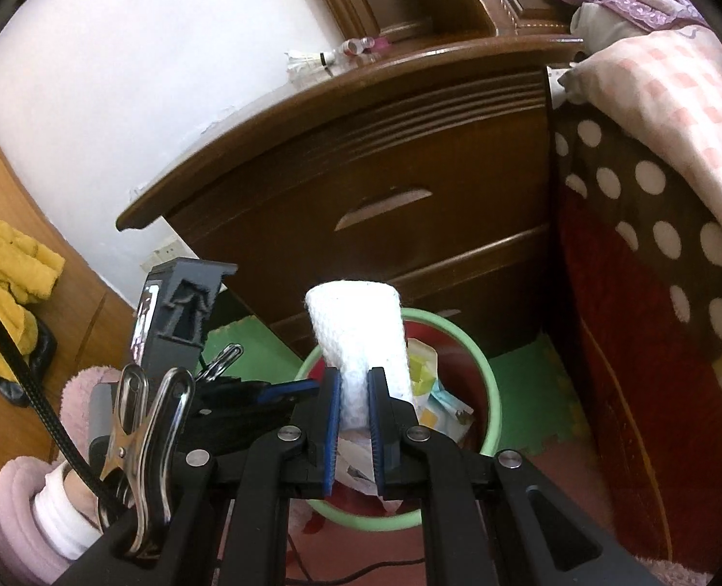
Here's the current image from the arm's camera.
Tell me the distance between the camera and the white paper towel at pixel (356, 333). 13.2 centimeters.
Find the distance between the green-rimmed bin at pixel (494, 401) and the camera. 24.8 centimeters.
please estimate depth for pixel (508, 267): 34.7 centimeters.
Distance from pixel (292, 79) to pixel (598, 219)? 48.0 centimeters.
